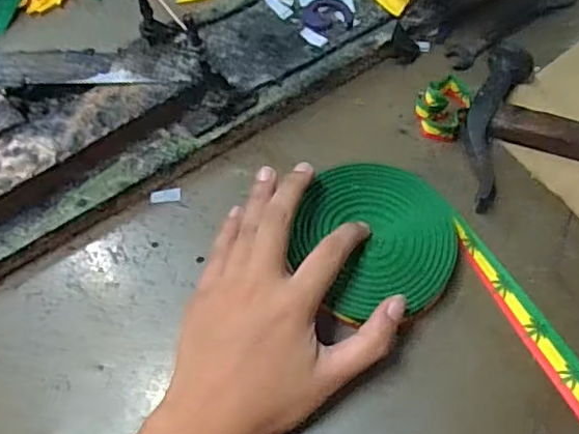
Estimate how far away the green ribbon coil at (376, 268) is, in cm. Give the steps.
Endpoints: (287, 248), (459, 247)
Real size: about 10.6 cm
Size in the image = sqrt((459 - 287)^2 + (248 - 247)^2) = 172 px
Focal length: about 610 px
Distance = focal length * real size / size in the image = 610 * 10.6 / 172 = 37.6 cm
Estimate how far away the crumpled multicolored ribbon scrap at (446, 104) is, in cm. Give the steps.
Endpoints: (448, 75), (448, 141)
Real size: about 4.6 cm
Size in the image = 141 - 75 = 66 px
Distance = focal length * real size / size in the image = 610 * 4.6 / 66 = 42.5 cm
